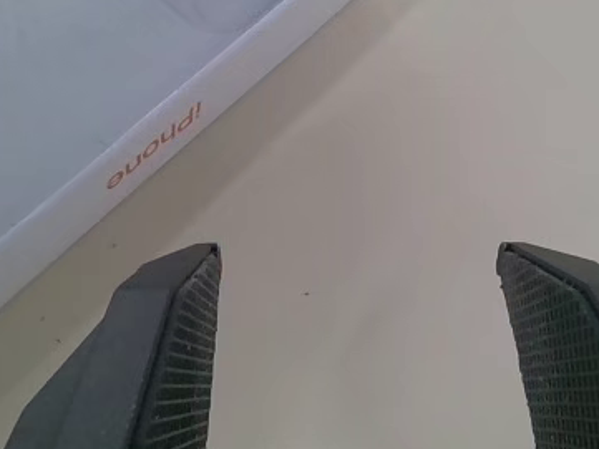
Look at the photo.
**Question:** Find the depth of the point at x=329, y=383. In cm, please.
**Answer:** 15.4

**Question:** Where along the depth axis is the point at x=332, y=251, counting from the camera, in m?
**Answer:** 0.178

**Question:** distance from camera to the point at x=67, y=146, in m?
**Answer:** 0.178

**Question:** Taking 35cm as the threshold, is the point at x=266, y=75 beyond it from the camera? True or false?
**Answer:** false

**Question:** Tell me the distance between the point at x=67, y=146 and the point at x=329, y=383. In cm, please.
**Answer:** 9.5

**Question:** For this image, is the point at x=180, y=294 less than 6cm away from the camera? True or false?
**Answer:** false

